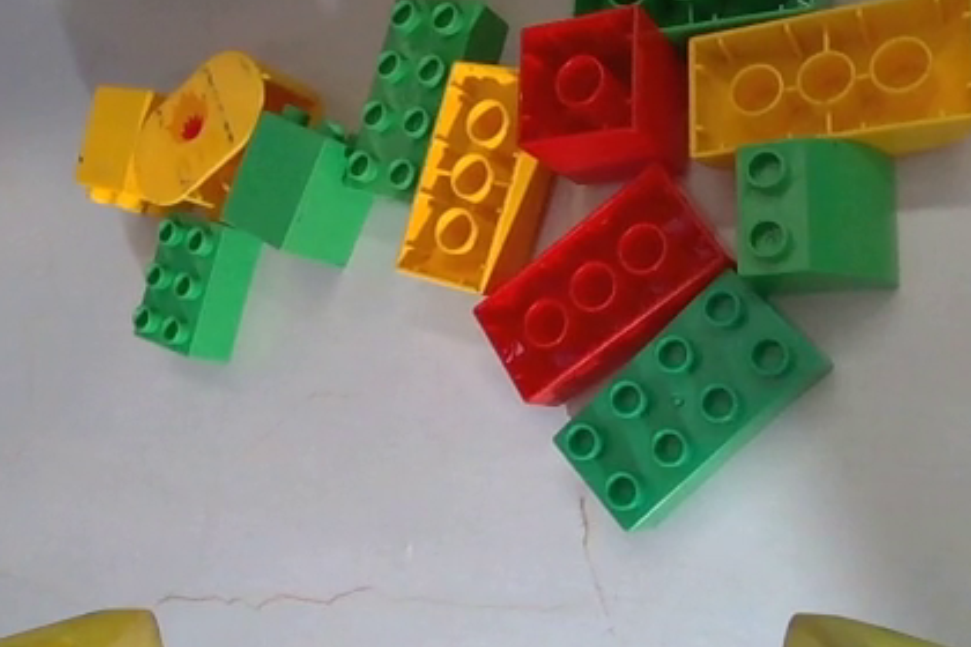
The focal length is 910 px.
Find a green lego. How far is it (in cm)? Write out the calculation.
Location: (729, 366)
Edge pixels: (594, 492), (781, 317)
Apparent size = sqrt((781 - 594)^2 + (492 - 317)^2) = 256 px
Actual size: about 6.2 cm
Distance from the camera = focal length * actual size / apparent size = 910 * 6.2 / 256 = 22.0 cm
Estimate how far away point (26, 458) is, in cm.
38.6
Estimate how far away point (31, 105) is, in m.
0.415
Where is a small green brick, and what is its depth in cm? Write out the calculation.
Location: (199, 276)
Edge pixels: (177, 352), (215, 224)
Apparent size = sqrt((215 - 177)^2 + (352 - 224)^2) = 134 px
Actual size: about 4.7 cm
Distance from the camera = focal length * actual size / apparent size = 910 * 4.7 / 134 = 31.9 cm
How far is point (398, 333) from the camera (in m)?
0.292
